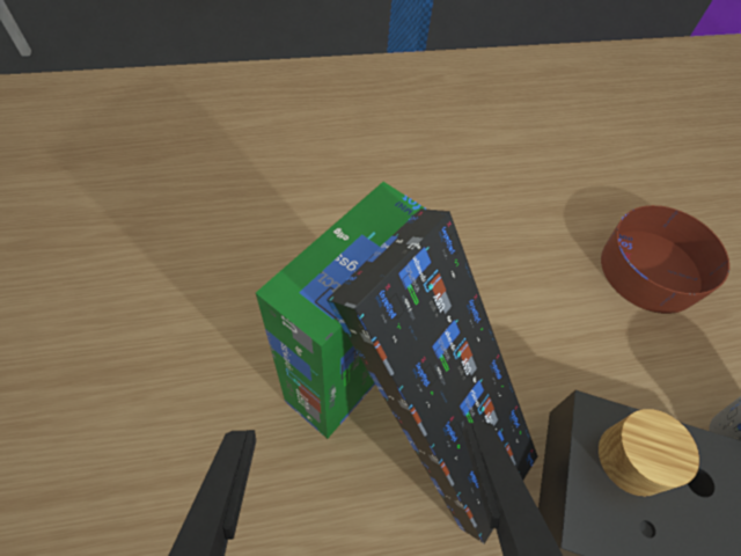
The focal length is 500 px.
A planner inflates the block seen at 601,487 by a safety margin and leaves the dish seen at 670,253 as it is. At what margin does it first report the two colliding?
143 mm
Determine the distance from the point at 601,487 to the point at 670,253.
321 mm
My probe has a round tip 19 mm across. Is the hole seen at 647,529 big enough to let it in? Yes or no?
No
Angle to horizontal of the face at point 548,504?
90 deg
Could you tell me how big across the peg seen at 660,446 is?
54 mm
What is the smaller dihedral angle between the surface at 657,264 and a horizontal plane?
0 deg
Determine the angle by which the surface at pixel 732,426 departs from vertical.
6 deg
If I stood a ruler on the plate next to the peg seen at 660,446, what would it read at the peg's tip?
38 mm
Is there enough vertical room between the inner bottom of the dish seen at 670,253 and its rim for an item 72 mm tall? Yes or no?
No
